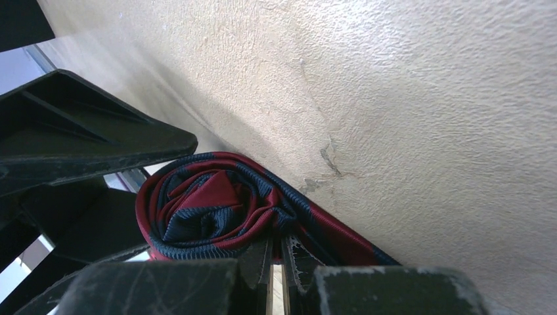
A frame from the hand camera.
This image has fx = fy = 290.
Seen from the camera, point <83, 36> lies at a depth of 25.1 cm.
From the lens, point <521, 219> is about 6.5 cm away.
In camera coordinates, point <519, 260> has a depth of 7.1 cm.
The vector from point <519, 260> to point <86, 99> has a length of 19.0 cm.
